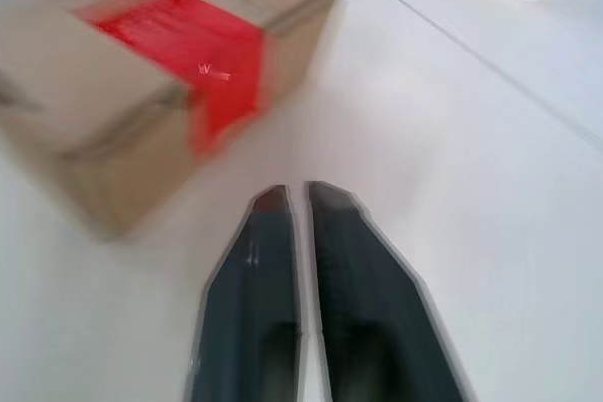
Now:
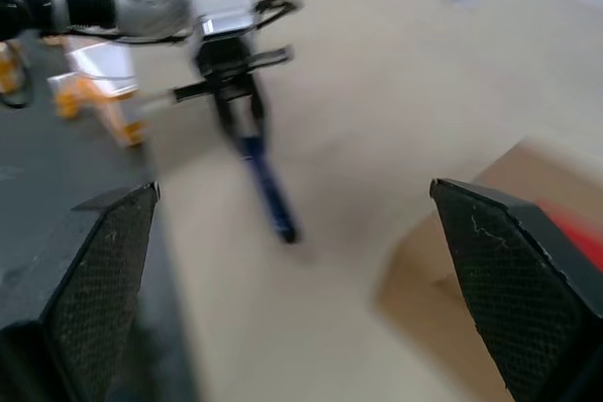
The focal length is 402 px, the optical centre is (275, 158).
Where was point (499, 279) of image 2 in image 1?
on the gripper
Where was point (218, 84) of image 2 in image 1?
out of view
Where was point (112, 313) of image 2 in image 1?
on the gripper
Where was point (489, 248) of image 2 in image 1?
on the gripper
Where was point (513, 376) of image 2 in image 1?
on the gripper
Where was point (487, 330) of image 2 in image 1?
on the gripper
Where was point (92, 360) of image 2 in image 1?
on the gripper
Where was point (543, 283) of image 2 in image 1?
on the gripper
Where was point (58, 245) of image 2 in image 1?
on the gripper
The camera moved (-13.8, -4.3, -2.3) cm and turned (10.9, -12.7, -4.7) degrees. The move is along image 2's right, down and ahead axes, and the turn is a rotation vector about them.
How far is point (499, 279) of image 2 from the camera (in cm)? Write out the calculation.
Match in image 1: it moves with the camera, so can't triangulate
Estimated depth ≈ 7.3 cm
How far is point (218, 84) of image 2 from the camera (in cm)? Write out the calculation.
Match in image 1: out of view, so can't triangulate
Estimated depth ≈ 31.7 cm
